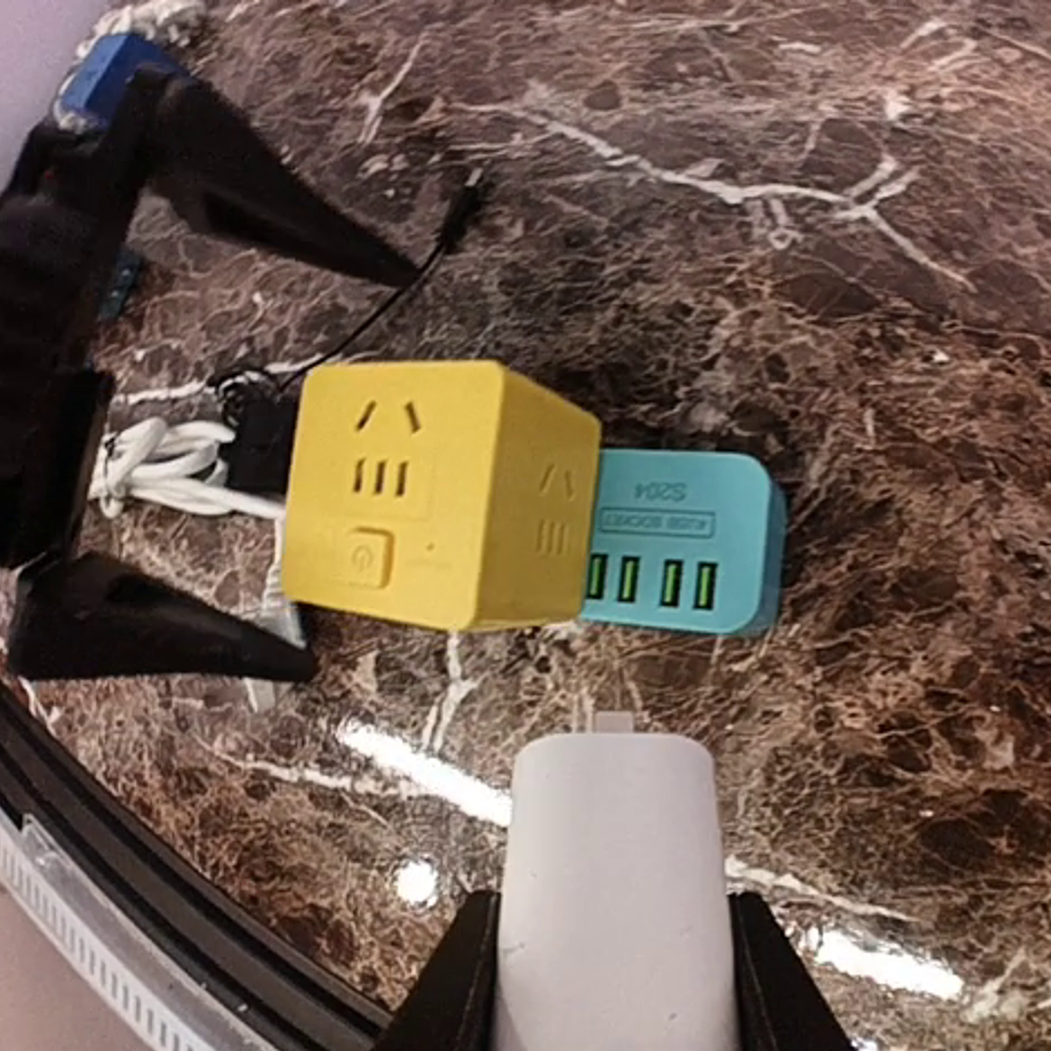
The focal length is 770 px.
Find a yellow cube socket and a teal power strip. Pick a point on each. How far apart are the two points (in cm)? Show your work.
Yellow cube socket: at (443, 475), depth ≈ 16.3 cm
Teal power strip: at (687, 542), depth ≈ 20.5 cm
Difference in the image plane ≈ 5.8 cm
Depth difference = 20.5 - 16.3 = 4.2 cm
Total distance = √(difference in the image plane² + depth difference²) = √(5.8² + 4.2²) = 7.2 cm
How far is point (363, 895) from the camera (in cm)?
26.0
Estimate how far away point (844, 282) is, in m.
0.231
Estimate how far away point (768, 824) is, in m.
0.216
